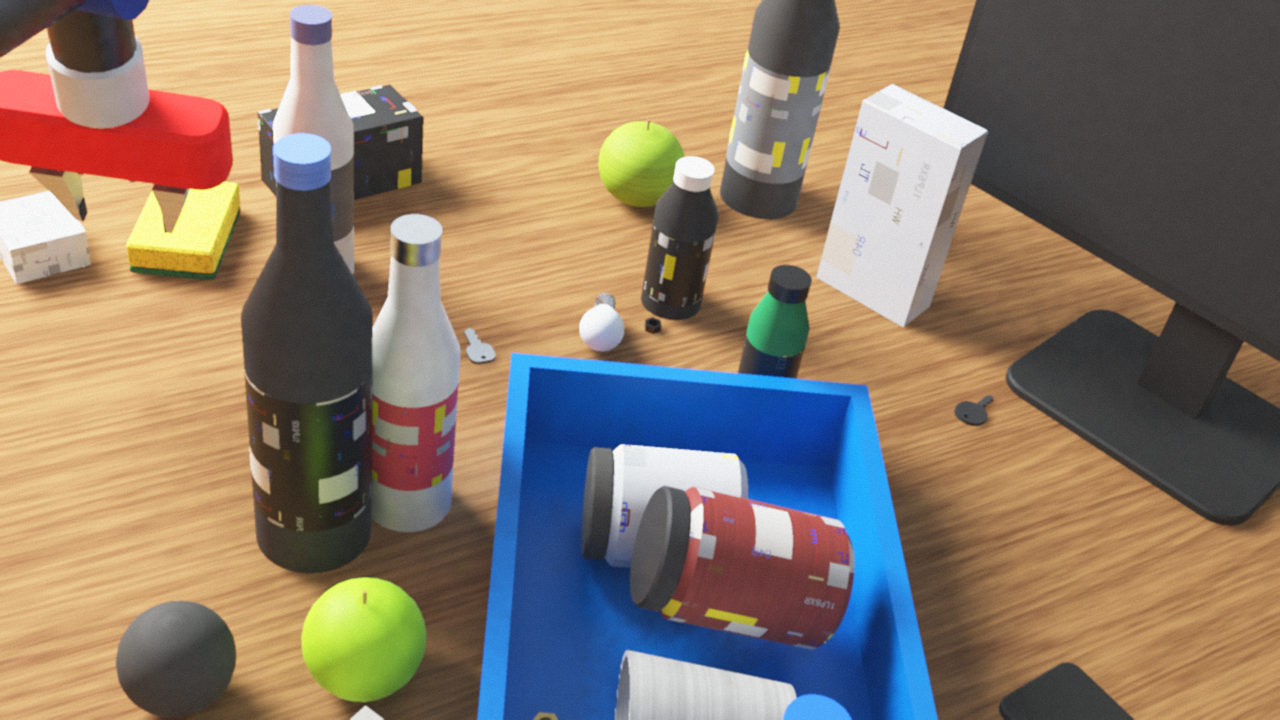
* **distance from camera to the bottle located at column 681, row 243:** 111.3 cm
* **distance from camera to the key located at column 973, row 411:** 111.7 cm
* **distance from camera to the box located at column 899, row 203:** 114.3 cm
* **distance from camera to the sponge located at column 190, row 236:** 111.9 cm
